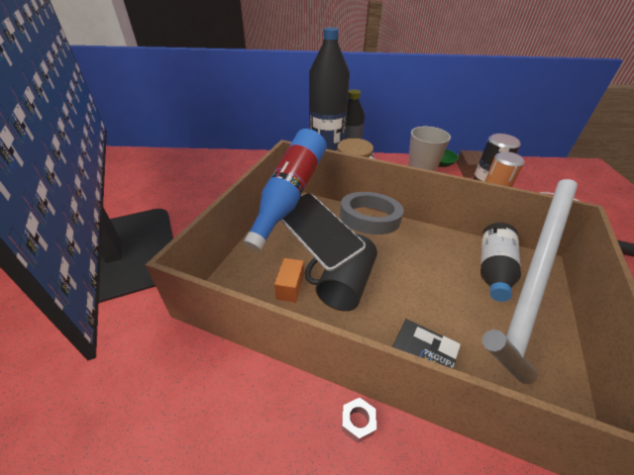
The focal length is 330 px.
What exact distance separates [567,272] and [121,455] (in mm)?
729

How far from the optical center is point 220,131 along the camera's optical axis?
1027 mm

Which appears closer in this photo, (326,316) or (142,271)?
(326,316)

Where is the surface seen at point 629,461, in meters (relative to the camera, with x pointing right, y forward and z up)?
(0.293, 0.307, -0.210)

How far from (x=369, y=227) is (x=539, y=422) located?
30.9 cm

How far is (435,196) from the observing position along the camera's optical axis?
2.118 ft

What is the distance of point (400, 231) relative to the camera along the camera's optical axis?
26.42 inches

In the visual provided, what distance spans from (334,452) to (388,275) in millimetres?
291

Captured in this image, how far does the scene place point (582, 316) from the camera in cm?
50.2

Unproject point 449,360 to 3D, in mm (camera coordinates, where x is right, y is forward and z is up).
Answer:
(176, 436, -164)

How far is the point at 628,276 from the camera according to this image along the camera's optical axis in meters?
0.43

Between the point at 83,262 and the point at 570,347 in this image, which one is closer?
the point at 83,262

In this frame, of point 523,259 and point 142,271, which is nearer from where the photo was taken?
point 142,271

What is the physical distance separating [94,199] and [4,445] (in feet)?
1.06

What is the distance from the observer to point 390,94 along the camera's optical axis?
3.093 ft

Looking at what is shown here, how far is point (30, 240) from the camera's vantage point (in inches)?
10.96

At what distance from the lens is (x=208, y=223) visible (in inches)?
20.71
